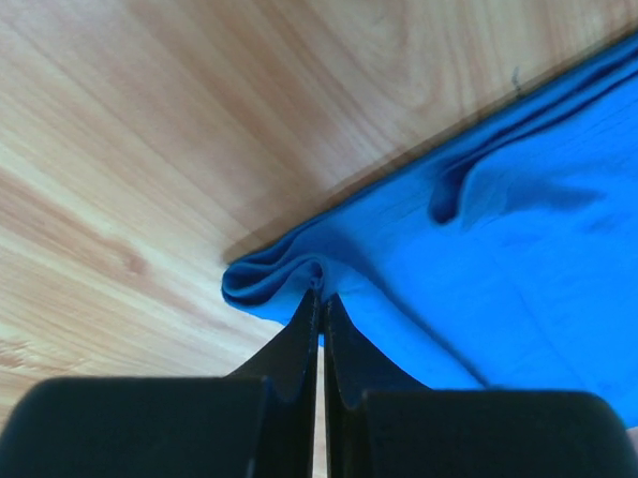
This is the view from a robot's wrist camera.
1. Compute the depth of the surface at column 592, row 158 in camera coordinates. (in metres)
0.138 m
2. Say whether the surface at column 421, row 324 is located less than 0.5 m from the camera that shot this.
Yes
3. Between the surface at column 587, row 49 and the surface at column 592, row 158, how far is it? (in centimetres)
4.0 cm
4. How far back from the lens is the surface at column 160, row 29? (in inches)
3.6 in
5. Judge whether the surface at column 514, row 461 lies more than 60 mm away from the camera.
No
